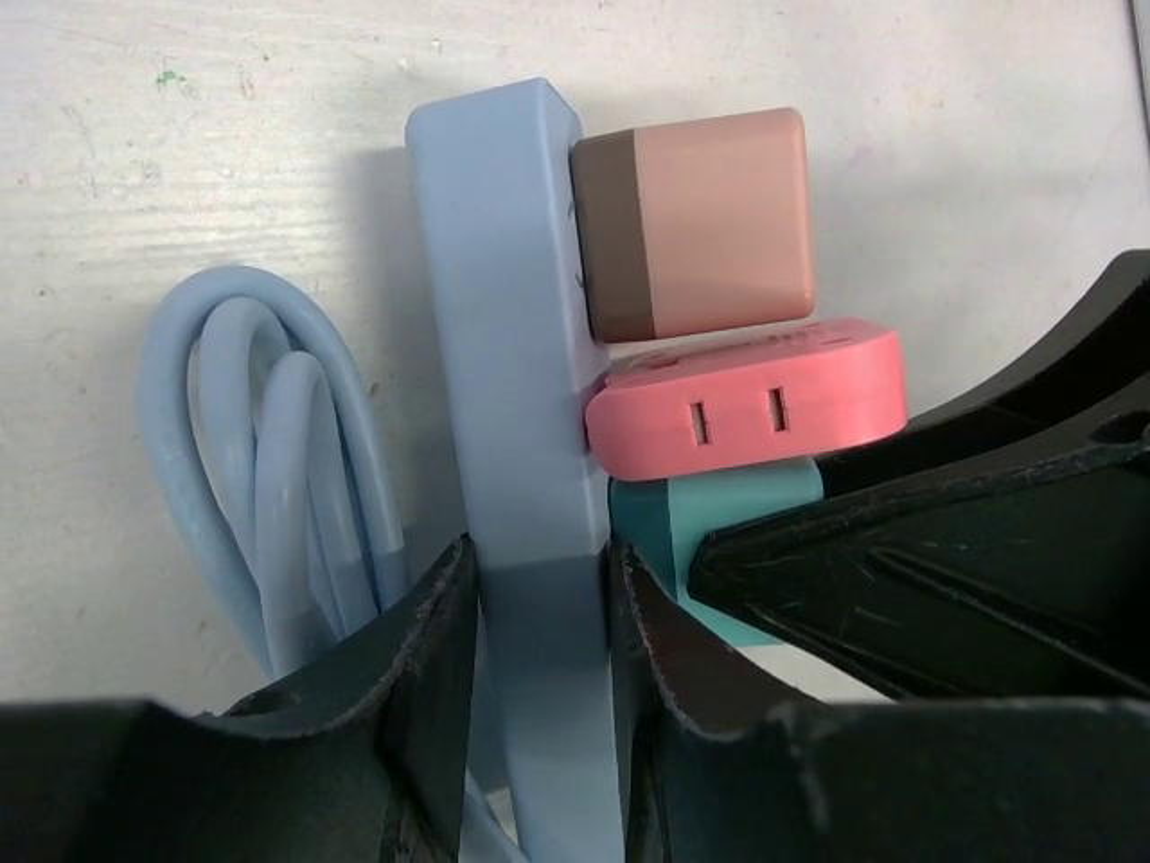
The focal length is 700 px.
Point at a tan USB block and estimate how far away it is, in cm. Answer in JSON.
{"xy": [710, 216], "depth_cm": 13.5}
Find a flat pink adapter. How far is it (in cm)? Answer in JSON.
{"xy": [746, 407], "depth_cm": 12.2}
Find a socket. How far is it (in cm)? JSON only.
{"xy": [513, 326], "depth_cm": 13.4}
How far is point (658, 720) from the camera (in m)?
0.063
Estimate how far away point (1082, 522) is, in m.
0.123
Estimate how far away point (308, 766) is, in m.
0.046
